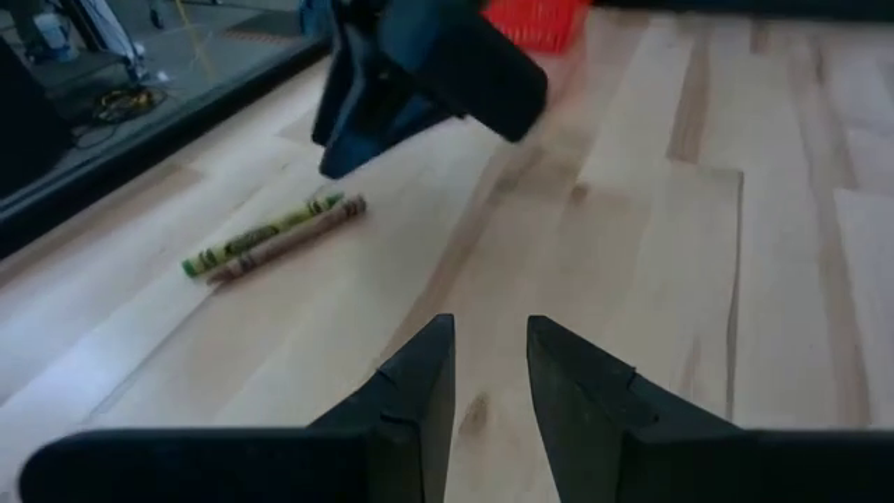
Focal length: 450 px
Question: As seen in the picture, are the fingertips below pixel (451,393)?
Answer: No.

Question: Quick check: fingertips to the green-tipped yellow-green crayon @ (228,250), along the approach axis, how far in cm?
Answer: The green-tipped yellow-green crayon @ (228,250): 12.2 centimetres.

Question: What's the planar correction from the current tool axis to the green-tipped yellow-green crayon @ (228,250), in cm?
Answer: Shift 12.5 centimetres left and 2.1 centimetres down.

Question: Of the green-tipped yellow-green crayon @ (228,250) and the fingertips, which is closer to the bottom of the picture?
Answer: The fingertips are closer to the bottom edge than the green-tipped yellow-green crayon @ (228,250).

